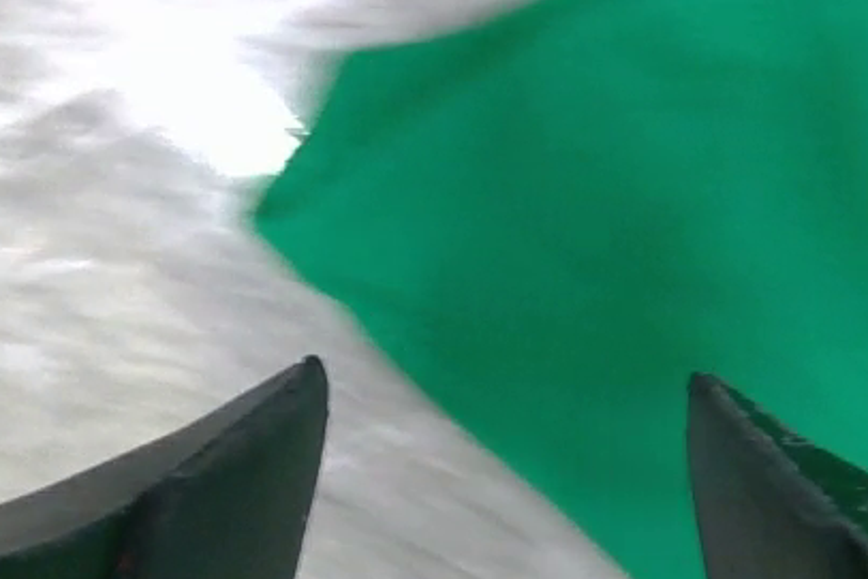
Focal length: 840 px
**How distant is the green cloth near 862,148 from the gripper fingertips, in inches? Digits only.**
4

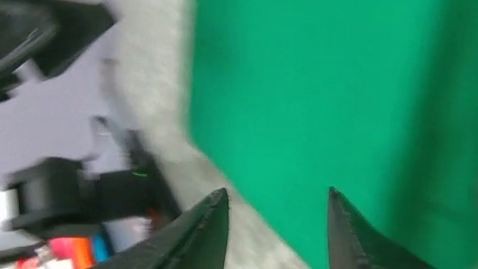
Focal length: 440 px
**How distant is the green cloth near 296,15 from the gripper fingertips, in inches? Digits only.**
5

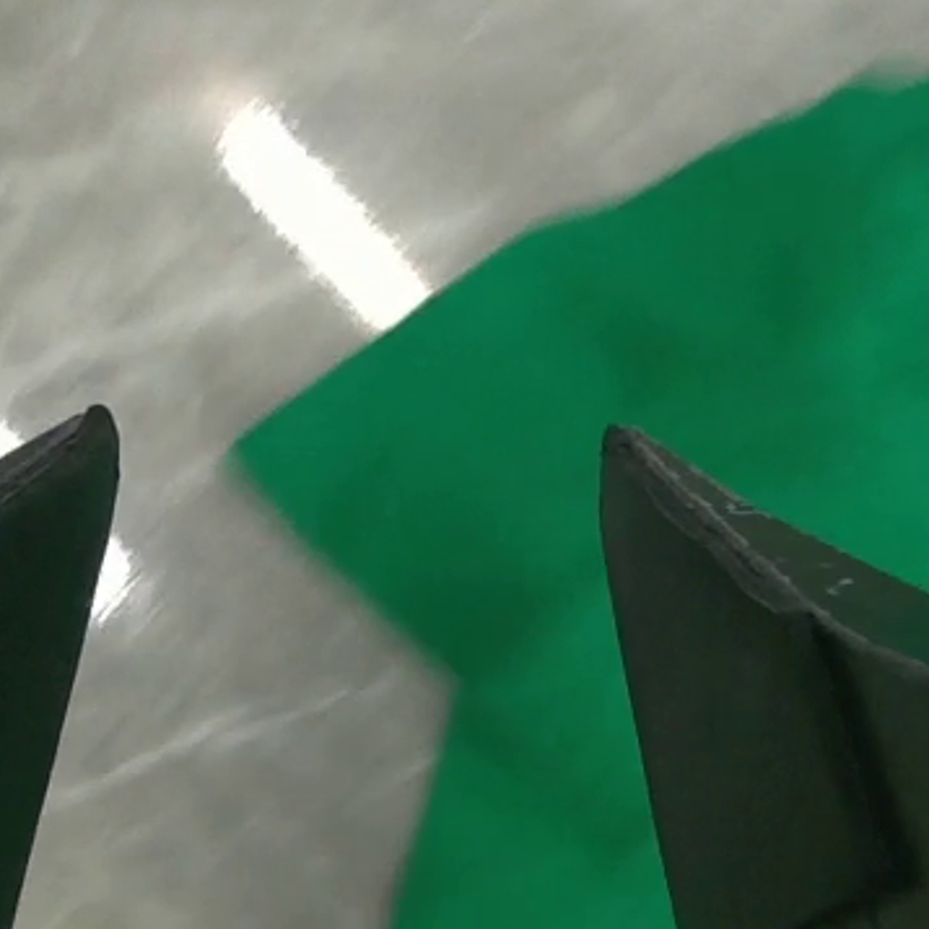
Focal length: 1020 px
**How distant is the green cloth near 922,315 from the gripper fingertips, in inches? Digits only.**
8

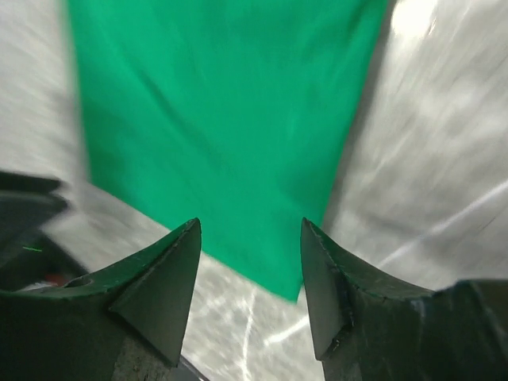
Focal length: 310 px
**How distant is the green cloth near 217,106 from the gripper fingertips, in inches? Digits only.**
3

